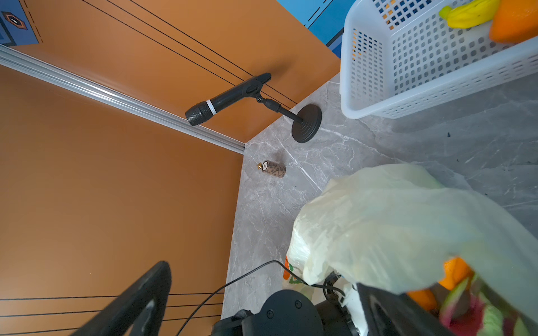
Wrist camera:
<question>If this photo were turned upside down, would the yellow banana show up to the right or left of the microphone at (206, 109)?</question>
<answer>left</answer>
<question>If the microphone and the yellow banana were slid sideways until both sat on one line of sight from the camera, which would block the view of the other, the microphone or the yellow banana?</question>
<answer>the yellow banana</answer>
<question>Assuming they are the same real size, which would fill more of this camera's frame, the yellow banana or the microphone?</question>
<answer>the yellow banana</answer>
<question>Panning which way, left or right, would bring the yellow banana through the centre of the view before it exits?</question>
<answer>right</answer>
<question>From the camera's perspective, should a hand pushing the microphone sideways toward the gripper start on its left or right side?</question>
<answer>left</answer>
